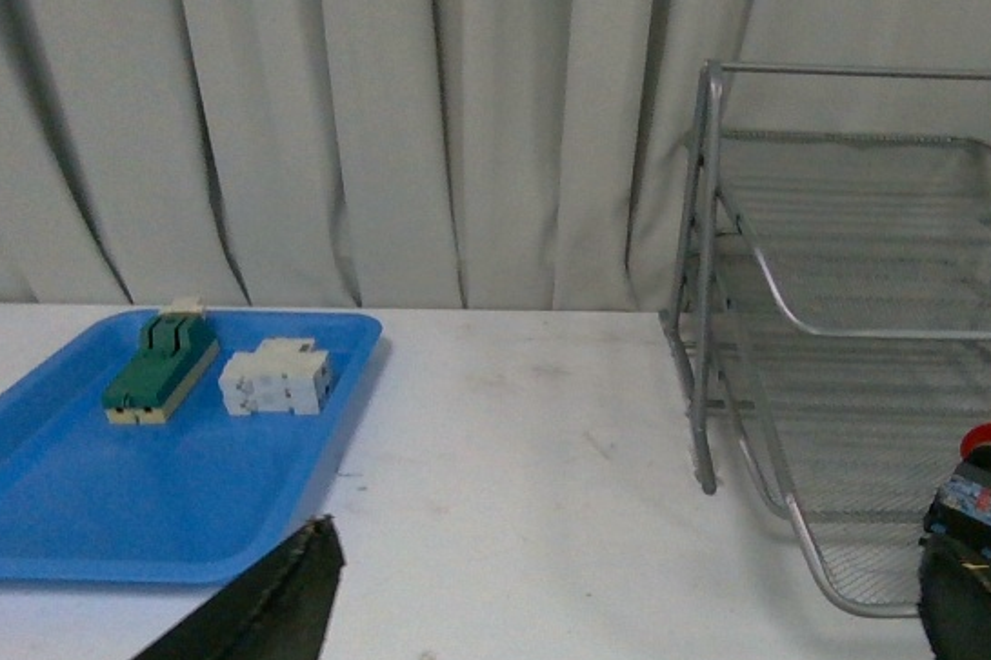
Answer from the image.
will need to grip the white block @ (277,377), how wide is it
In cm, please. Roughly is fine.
8 cm

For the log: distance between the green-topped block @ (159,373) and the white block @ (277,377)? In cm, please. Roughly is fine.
10 cm

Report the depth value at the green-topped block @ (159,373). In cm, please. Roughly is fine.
58 cm

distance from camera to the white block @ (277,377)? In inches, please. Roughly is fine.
22 in

